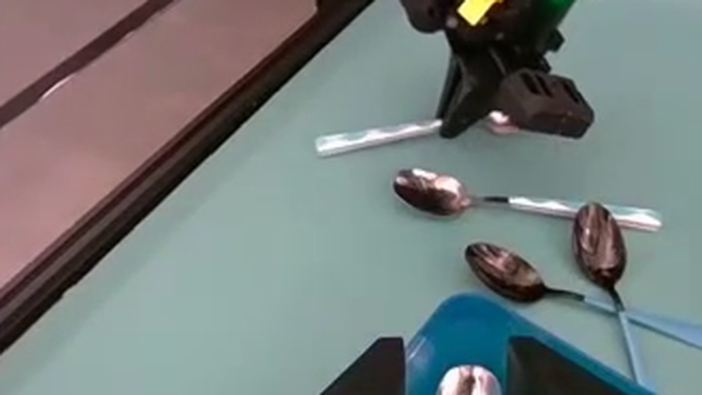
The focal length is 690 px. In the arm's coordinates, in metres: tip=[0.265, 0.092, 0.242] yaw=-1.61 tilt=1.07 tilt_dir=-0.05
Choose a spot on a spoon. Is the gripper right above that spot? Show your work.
Spoon: at (432, 191)
Spot straight below the gripper: below the image
Offset right in the image ≈ 0.024 m
Offset up in the image ≈ 0.276 m
Image right, in the arm's axes = (cos(yaw), sin(yaw)) = (cos(-1.61), sin(-1.61)) = (-0.039, -0.999)
Image up, in the arm's axes = (-sin(yaw), cos(yaw)) = (0.999, -0.039)
Move = offset right × image right + offset up × image up = 0.024 × (-0.039, -0.999) + 0.276 × (0.999, -0.039) = (0.275, -0.035) m
Goal = tip + move = (0.265, 0.092) + (0.275, -0.035) = (0.540, 0.057) m
Length of the move = √(0.275² + (-0.035)²) = 0.277 m
Lined up (within 0.02 m)? 0.277 ≥ 0.02, so no
